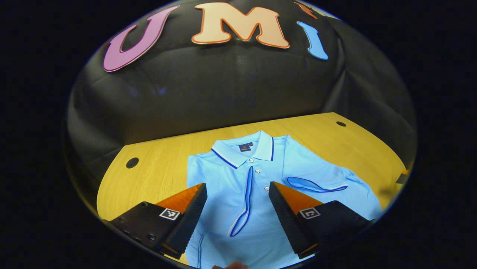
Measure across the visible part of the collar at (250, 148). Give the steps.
Real size ~ 14.1 cm
Endpoints: (218, 156), (273, 144)
Apparent size = sqrt((273 - 218)**2 + (156 - 144)**2) = 56 px
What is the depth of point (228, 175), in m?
0.223
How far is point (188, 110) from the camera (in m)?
0.338
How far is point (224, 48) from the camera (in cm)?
24.9
